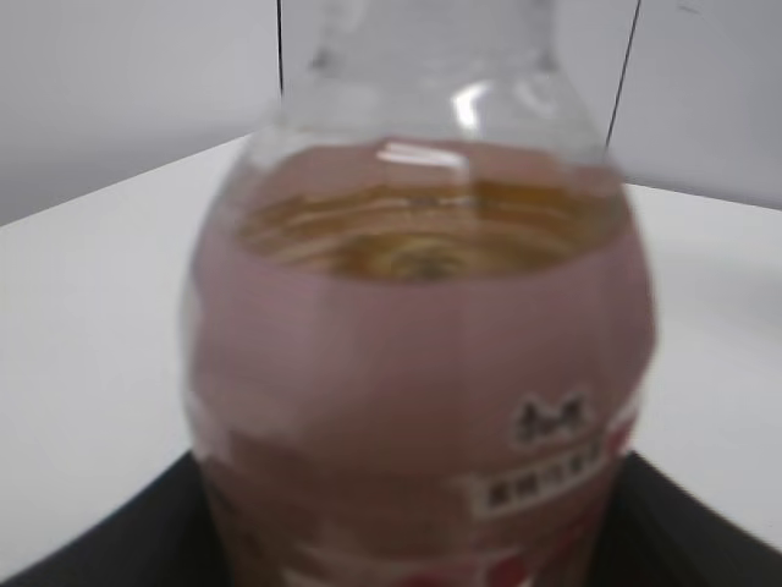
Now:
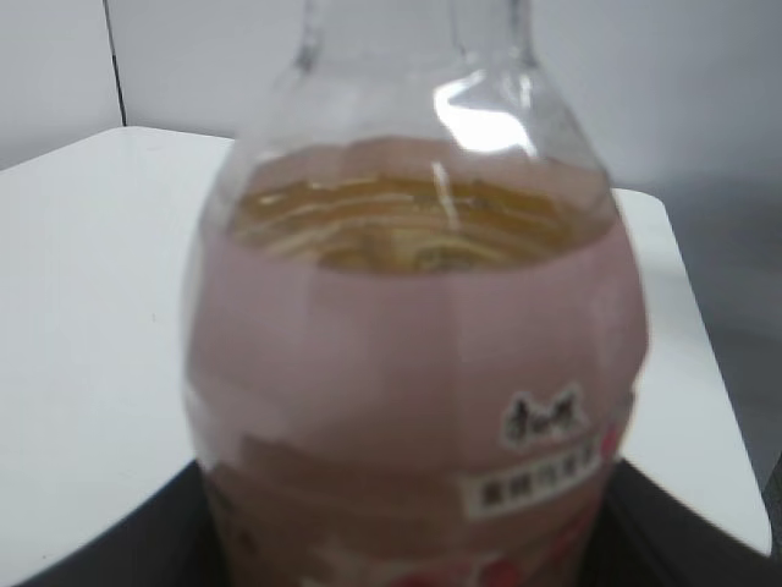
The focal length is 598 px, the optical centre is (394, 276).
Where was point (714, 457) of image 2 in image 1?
out of view
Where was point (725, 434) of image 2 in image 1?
out of view
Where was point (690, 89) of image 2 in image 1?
out of view
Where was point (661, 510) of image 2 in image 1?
on the gripper
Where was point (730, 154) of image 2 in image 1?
out of view
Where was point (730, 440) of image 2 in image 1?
out of view
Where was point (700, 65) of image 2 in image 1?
out of view
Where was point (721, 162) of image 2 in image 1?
out of view
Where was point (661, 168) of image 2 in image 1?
out of view
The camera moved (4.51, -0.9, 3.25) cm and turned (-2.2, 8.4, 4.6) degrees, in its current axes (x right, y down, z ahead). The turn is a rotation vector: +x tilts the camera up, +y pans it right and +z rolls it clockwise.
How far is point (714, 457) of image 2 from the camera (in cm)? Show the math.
In image 1: out of view, so can't triangulate
Depth by eye ~ 24.0 cm
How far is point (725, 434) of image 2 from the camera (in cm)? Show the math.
In image 1: out of view, so can't triangulate
Depth by eye ~ 25.2 cm
